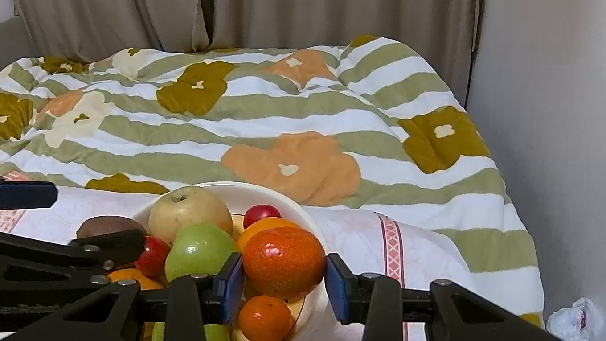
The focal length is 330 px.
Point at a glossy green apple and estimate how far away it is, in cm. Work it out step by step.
Location: (201, 248)
Opposite edges: (167, 255), (236, 243)
Apparent size = √((236 − 167)² + (255 − 243)²) = 70 px
Real size ≈ 4.7 cm
Distance = focal length × real size ÷ apparent size = 330 × 4.7 ÷ 70 = 22.2 cm
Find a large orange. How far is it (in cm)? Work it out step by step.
Location: (283, 260)
Opposite edges: (243, 262), (325, 262)
Apparent size = 325 − 243 = 82 px
Real size ≈ 3.4 cm
Distance = focal length × real size ÷ apparent size = 330 × 3.4 ÷ 82 = 13.7 cm
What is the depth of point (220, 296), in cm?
9.8
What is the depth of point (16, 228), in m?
0.33
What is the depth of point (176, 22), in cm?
110.2
